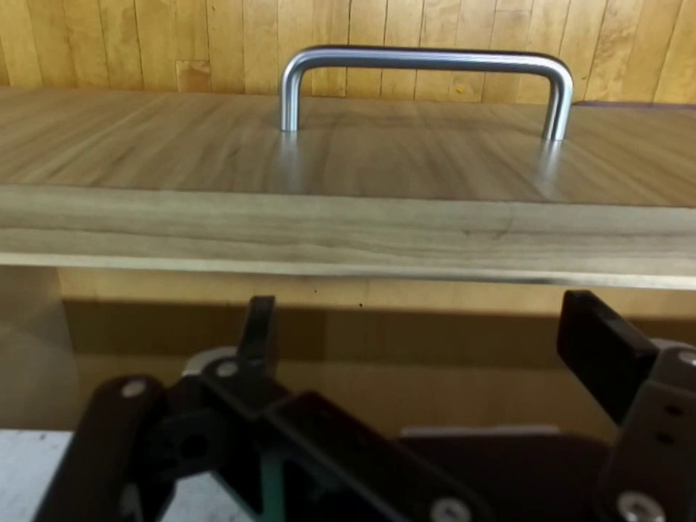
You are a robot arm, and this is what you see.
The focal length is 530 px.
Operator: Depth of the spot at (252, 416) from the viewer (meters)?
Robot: 0.096
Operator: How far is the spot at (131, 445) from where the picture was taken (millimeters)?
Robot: 90
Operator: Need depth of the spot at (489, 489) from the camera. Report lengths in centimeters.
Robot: 8.6
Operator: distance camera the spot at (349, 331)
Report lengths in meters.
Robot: 0.291
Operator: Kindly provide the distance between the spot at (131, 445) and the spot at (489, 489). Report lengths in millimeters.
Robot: 60
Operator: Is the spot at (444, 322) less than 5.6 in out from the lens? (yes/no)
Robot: no
